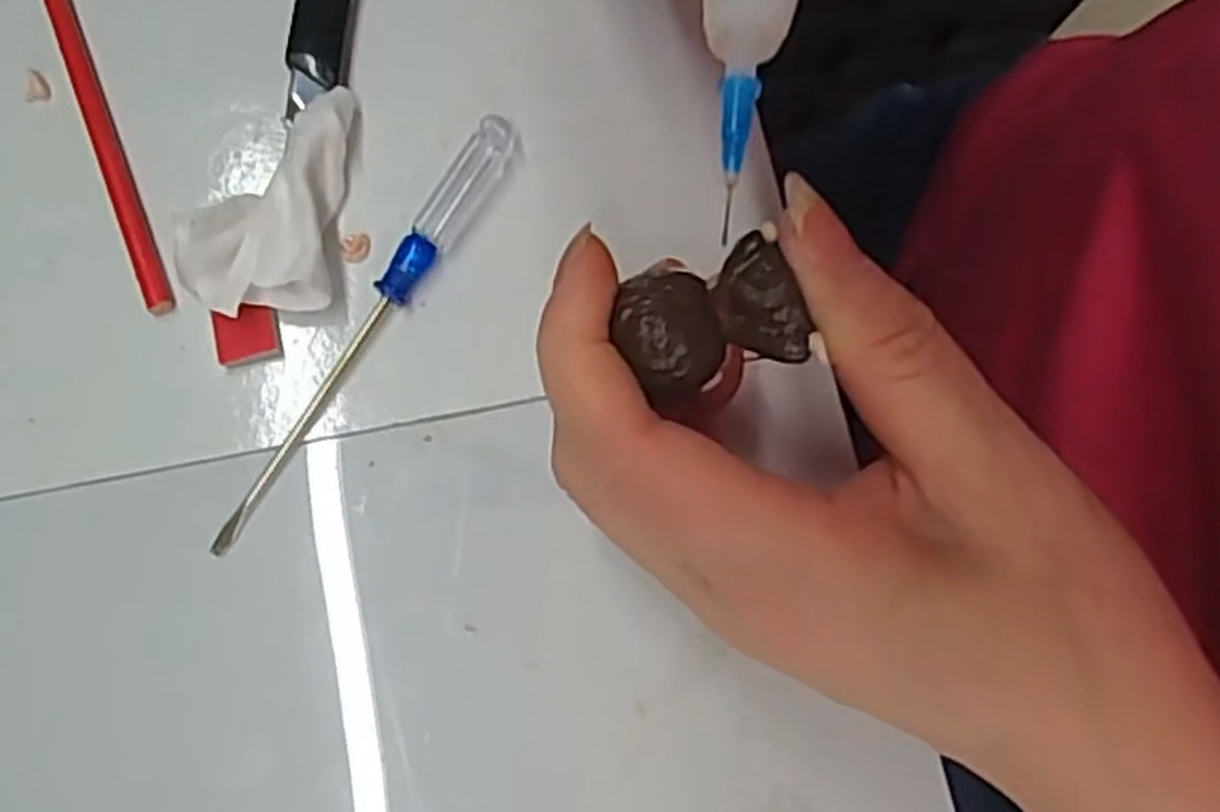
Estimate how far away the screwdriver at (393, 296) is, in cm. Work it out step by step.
Edge pixels: (512, 124), (221, 556)
True size across the view ~ 12.8 cm
Apparent size = sqrt((512 - 221)**2 + (556 - 124)**2) = 521 px
Focal length ~ 1010 px
Distance = focal length * true size / apparent size = 1010 * 12.8 / 521 = 24.8 cm
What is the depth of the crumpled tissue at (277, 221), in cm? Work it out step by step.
Edge pixels: (316, 98), (315, 318)
True size across the view ~ 5.5 cm
Apparent size = sqrt((316 - 315)**2 + (318 - 98)**2) = 220 px
Distance = focal length * true size / apparent size = 1010 * 5.5 / 220 = 25.2 cm
